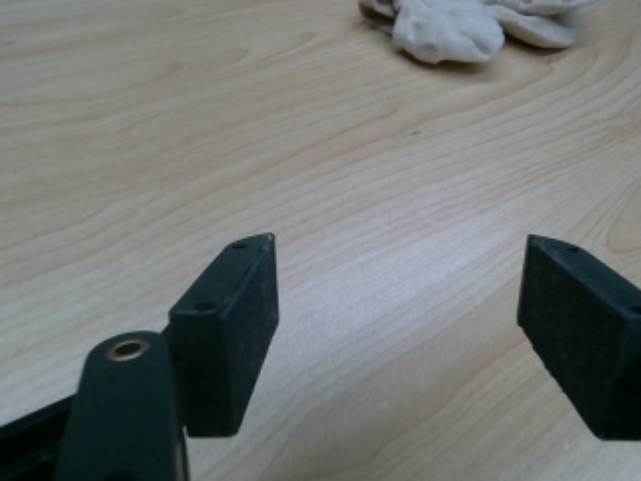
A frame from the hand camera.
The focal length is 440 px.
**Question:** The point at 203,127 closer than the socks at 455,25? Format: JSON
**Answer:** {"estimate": true}

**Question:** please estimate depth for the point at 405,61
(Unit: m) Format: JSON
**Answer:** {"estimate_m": 0.277}

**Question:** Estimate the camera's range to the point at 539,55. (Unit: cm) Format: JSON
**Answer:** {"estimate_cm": 29.2}

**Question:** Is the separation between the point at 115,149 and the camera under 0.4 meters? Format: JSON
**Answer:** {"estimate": true}

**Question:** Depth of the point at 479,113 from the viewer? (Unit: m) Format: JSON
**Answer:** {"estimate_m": 0.245}

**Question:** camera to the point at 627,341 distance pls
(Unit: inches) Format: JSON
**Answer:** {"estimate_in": 2.5}

